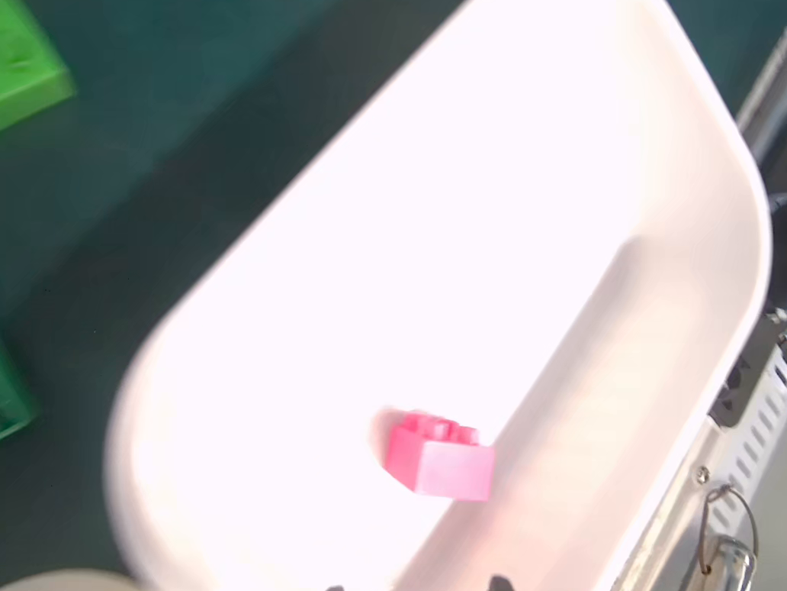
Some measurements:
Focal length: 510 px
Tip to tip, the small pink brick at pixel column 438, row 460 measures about 4.2 cm.
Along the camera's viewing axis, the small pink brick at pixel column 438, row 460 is 19.6 cm out.
